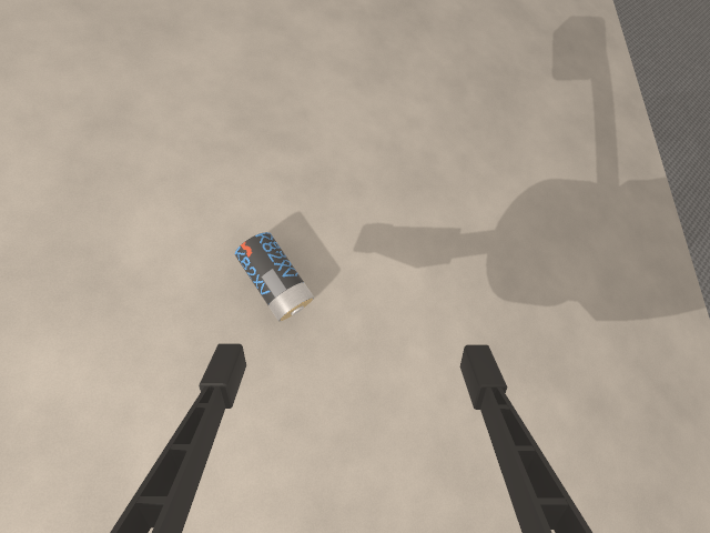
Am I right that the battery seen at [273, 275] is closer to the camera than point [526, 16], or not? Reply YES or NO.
YES.
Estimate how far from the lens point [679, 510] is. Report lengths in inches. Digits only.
9.8
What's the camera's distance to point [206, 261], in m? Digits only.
0.229
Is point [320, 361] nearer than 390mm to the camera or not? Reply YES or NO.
YES.
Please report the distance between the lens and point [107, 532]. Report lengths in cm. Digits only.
17.5
